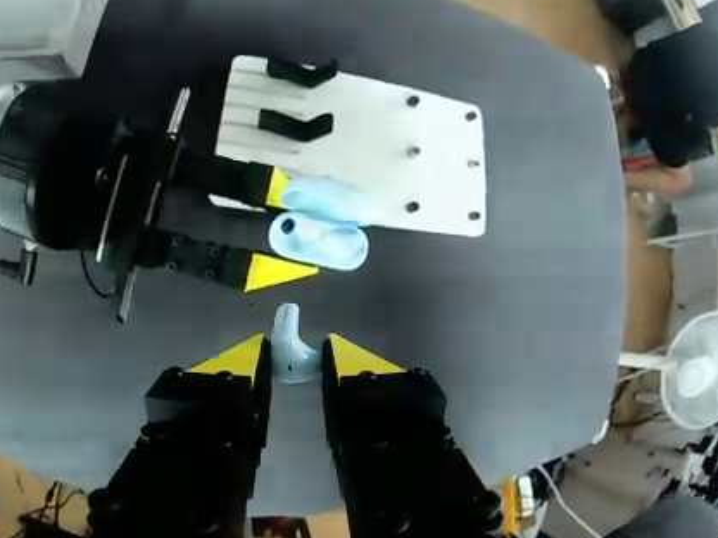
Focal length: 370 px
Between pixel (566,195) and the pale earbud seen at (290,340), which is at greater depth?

pixel (566,195)

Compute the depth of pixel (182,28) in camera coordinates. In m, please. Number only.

0.296

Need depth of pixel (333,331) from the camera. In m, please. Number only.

0.352

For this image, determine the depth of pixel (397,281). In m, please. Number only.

0.373

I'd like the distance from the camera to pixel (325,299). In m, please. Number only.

0.349

